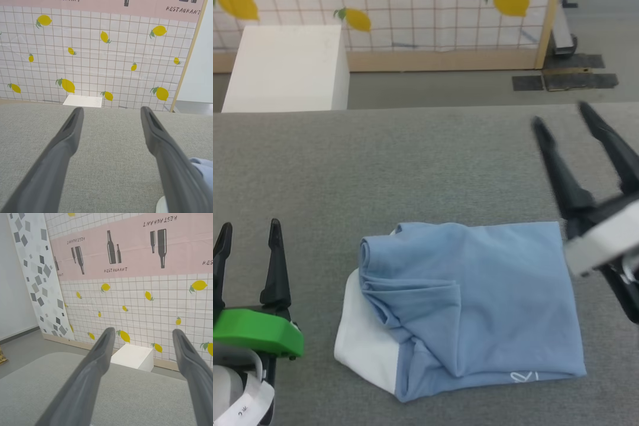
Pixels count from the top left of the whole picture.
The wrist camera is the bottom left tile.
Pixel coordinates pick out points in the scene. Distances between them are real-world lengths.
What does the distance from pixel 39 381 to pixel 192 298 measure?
727mm

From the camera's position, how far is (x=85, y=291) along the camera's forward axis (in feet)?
3.729

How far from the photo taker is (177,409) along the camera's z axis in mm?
290

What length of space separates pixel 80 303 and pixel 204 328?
0.907 m

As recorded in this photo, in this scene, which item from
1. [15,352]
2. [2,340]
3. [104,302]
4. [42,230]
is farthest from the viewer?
[2,340]

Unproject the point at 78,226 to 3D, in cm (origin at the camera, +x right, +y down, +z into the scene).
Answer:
(-17.5, -59.2, 97.4)

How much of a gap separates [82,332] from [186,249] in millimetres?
1026

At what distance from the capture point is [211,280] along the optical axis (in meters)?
0.597

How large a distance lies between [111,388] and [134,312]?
23.83 inches

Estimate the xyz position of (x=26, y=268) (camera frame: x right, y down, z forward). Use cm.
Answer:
(-72.4, -47.5, 152.6)

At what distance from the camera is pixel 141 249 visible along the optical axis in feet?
2.499

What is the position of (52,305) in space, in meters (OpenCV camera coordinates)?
(-0.477, -0.131, 1.473)

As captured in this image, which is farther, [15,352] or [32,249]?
[15,352]

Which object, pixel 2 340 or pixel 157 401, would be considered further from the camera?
pixel 2 340

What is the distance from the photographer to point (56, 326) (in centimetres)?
158.0

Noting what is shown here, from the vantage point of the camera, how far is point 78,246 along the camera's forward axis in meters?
1.029

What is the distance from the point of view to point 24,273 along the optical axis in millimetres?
1566

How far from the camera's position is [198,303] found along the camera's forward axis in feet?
2.185

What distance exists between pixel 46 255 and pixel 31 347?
3.109ft

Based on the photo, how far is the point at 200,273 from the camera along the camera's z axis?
621mm

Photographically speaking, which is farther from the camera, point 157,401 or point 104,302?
point 104,302

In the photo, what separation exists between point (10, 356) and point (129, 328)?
4.087ft

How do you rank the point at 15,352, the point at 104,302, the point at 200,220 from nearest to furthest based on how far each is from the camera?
the point at 200,220 → the point at 104,302 → the point at 15,352
